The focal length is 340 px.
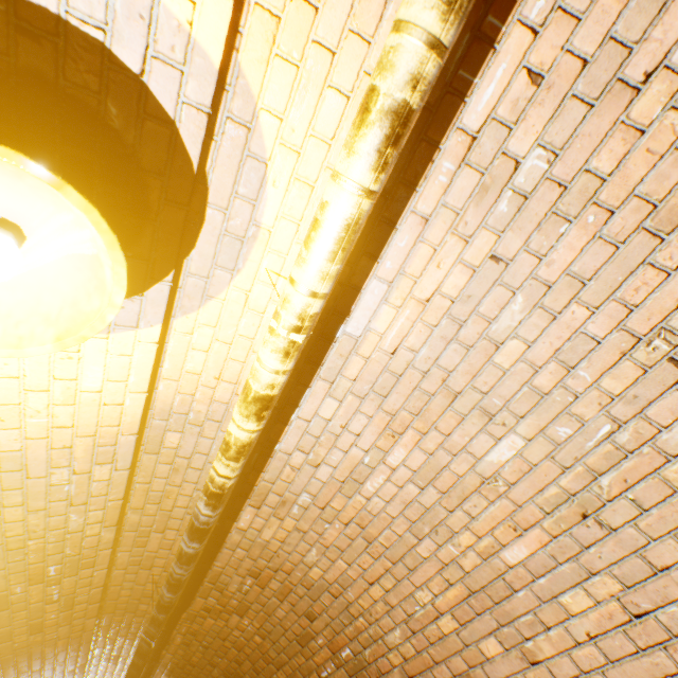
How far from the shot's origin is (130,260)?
1.23 m

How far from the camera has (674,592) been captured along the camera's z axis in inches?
52.6

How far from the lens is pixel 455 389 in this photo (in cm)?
164

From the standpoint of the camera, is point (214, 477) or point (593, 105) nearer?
point (593, 105)

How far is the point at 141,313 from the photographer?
1.37m

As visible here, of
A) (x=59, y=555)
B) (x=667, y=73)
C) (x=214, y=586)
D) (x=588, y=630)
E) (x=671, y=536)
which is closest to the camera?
(x=667, y=73)

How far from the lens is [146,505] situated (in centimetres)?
235

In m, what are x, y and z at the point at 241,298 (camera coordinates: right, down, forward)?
(-0.45, -0.19, 1.55)

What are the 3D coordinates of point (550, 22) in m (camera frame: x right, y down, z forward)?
(0.65, -0.98, 1.05)

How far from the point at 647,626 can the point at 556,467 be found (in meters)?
0.68

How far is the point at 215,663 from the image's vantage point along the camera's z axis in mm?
3721

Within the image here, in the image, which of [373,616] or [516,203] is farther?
[373,616]

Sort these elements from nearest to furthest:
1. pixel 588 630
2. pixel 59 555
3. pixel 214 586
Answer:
pixel 588 630 → pixel 59 555 → pixel 214 586

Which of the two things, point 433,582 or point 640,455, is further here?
point 433,582

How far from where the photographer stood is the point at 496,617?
5.99 ft

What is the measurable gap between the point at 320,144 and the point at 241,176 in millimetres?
316

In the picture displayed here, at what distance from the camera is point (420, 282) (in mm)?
1479

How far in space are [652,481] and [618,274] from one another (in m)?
0.84

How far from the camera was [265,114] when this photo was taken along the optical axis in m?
1.17

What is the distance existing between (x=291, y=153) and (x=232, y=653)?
181 inches

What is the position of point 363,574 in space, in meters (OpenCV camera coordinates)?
(0.17, 1.61, 2.32)

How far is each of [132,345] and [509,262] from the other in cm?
160

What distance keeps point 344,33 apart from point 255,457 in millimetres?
2088
